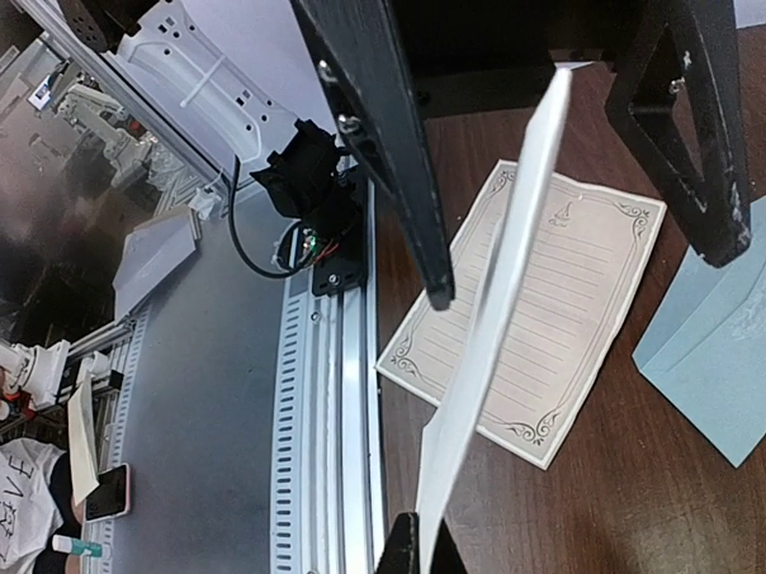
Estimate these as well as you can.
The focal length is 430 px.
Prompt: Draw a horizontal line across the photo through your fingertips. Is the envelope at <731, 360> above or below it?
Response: above

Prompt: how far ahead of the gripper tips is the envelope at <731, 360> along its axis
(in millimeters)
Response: 166 millimeters

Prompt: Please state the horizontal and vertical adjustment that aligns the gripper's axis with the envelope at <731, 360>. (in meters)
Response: 0.245 meters to the right / 0.063 meters down

